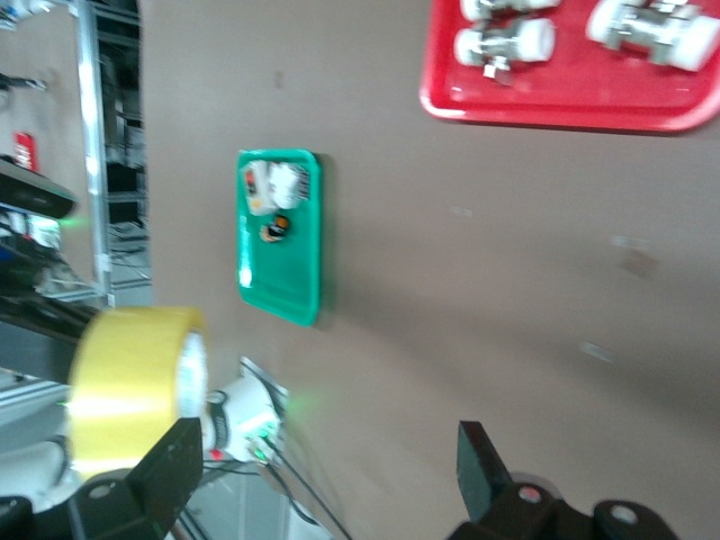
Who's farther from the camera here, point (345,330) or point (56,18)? point (56,18)
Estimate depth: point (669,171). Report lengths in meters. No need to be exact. 0.43
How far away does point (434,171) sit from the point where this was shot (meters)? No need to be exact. 0.62
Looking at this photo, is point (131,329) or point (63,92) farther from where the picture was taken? point (63,92)
